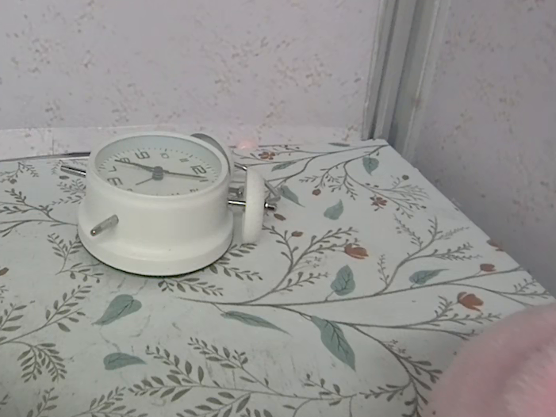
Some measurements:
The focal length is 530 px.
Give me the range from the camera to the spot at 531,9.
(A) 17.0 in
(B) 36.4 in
(A)

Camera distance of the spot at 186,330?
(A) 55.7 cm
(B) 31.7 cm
(B)

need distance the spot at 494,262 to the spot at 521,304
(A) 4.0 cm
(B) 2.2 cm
(A)

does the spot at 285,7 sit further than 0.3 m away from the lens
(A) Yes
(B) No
(A)

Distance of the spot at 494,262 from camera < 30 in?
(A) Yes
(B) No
(A)

